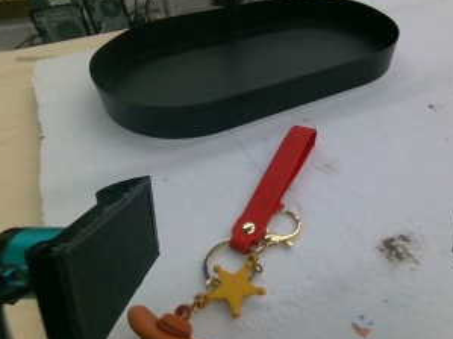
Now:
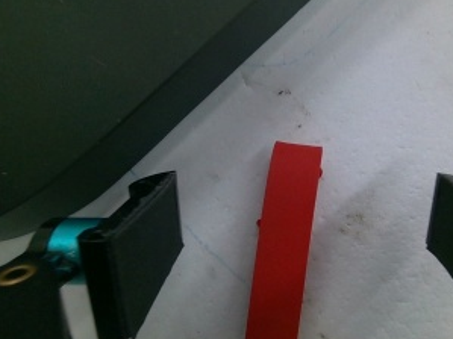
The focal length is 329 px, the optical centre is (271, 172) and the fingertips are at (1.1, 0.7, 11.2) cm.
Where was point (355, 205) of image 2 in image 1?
[328, 161]
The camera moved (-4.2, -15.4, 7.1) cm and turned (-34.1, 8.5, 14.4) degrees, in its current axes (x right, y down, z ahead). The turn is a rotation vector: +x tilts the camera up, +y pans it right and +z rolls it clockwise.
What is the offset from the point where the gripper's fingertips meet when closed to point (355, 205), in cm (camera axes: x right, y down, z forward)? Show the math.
Same point in image 1: (328, 161)
Lens distortion: small
Without the rotation = (328, 161) rotated by (34.1, -8.5, -14.4) degrees = (251, -75)
Shift in y = -75 - 205 = -280 px
Pixels from centre = -75 - 172 = -247 px
Depth = (focal length × move down - pixels from centre × move ahead) / shift = (329 × (-15.4) - (-247) × 7.1) / (-280) = (-5066.6 - (-1753.7)) / (-280) = -3312.9 / (-280) = 11.8 cm
Right of the camera = (x - centre x) × depth / focal length = (355 - 271) × 11.8 / 329 = 3.0 cm
Down from the camera = (y - centre y) × depth / focal length = (205 - 172) × 11.8 / 329 = 1.2 cm
From the fingertips = (right, down, depth) - fingertips = (3.0, 1.2, 11.8) - (1.1, 0.7, 11.2) = (1.9, 0.5, 0.6) cm
Would closing now pinch that exact spot? yes
